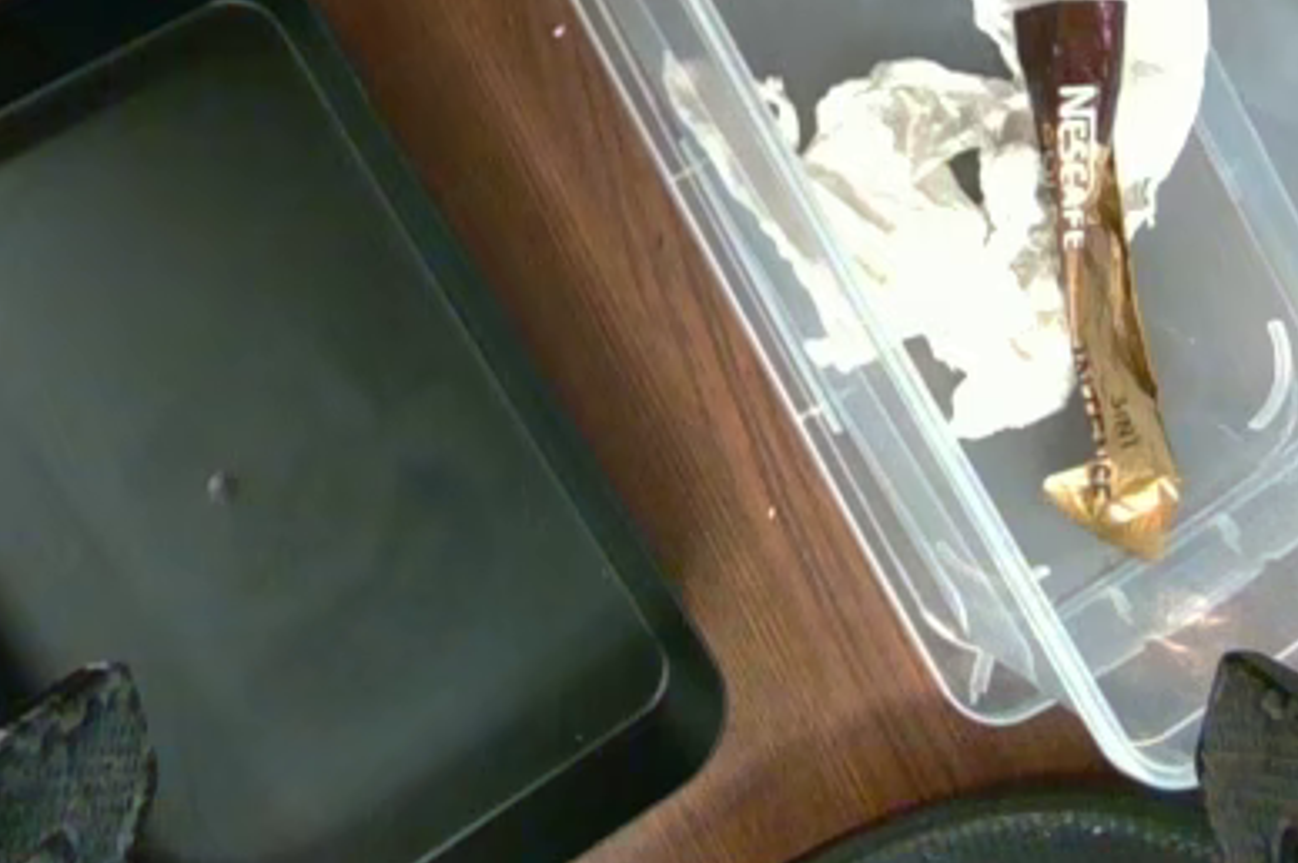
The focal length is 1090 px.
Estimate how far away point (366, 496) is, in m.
0.321
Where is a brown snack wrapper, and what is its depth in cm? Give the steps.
Pixel: (1119, 493)
Opposite edges: (1080, 0), (1116, 544)
Size in pixels = √((1116 - 1080)² + (544 - 0)²) = 545 px
Physical size ≈ 16.9 cm
Depth = focal length × physical size / size in pixels = 1090 × 16.9 / 545 = 33.8 cm
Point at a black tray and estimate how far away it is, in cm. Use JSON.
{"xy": [75, 379], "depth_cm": 30.9}
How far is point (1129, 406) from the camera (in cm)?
33.4
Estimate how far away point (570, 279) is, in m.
0.338
